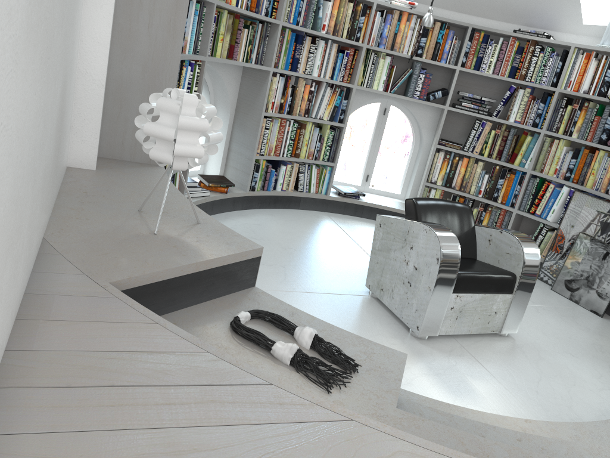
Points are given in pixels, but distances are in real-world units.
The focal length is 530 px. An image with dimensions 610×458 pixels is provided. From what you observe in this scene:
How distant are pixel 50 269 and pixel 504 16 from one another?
16.0 feet

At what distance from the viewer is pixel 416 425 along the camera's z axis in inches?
59.4

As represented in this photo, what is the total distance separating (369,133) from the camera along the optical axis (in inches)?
1254

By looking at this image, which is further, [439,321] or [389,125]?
[389,125]

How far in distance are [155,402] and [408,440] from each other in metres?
0.56

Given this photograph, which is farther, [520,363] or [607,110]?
[607,110]

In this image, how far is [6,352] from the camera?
1146mm

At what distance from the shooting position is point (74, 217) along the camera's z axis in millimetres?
1943

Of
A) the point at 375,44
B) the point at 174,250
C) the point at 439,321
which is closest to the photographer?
the point at 174,250

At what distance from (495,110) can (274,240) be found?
2697mm

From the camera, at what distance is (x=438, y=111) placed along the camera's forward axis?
5.48 m

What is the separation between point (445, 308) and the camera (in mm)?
3122

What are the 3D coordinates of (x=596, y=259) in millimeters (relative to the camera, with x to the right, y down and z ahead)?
(2400, 378, 4347)

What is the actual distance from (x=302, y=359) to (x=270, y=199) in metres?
3.41

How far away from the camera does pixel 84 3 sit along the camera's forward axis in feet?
7.60

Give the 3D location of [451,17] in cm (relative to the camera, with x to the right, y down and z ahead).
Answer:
(145, -194, 523)

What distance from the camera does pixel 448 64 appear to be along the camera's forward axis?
5.02 metres

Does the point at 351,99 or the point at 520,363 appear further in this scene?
the point at 351,99

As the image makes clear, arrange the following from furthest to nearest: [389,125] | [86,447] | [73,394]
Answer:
1. [389,125]
2. [73,394]
3. [86,447]

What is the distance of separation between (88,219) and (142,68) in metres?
1.09

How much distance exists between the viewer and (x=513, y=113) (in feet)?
16.4

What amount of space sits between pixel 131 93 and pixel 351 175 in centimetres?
2985

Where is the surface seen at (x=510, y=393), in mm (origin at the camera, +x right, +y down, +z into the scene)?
(1094, 959, 2814)
